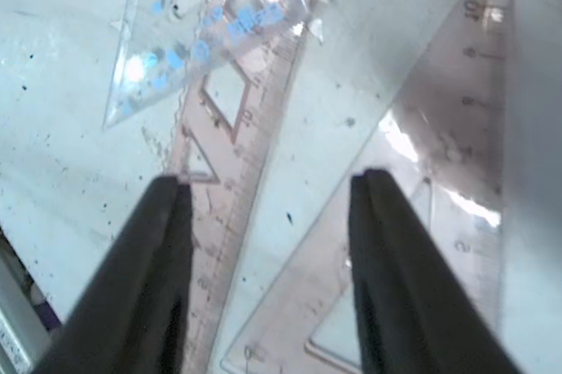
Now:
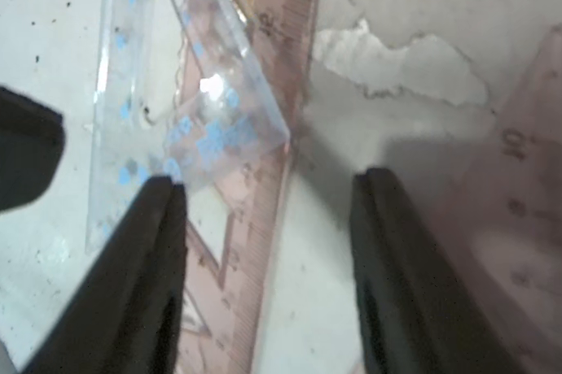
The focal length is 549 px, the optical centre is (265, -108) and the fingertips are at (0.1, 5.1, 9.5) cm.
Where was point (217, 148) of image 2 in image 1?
[241, 31]
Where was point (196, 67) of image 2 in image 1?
out of view
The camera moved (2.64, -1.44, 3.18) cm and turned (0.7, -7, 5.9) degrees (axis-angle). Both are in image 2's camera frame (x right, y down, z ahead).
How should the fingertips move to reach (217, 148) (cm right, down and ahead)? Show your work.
Match in image 1: (241, 31)
Lens distortion: small
With the camera's turn undone = (241, 31) rotated by (-0.7, 7, -5.9) degrees = (323, 37)
Parallax in y = 37 - 148 = -111 px
Pixels from centre = 37 - (-108) = 145 px
Depth = (focal length * move down - pixels from centre * move ahead) / parallax = (549 * (-1.44) - 145 * 3.18) / (-111) = (-790.56 - 461.1) / (-111) = -1251.66 / (-111) = 11.3 cm
Right of the camera ~ -1.0 cm
Down from the camera ~ 4.9 cm
Offset = (right, down, depth) - fingertips = (-1.0, 4.9, 11.3) - (0.1, 5.1, 9.5) = (-1.1, -0.2, 1.8) cm
Between the fingers? no
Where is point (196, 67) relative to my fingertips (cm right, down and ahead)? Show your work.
Match in image 1: out of view, so can't triangulate
Depth by eye ~ 12.4 cm
Right of the camera ~ -1.6 cm
Down from the camera ~ 3.7 cm
Offset = (right, down, depth) - fingertips = (-1.6, 3.7, 12.4) - (0.1, 5.1, 9.5) = (-1.7, -1.4, 2.9) cm
Between the fingers? no
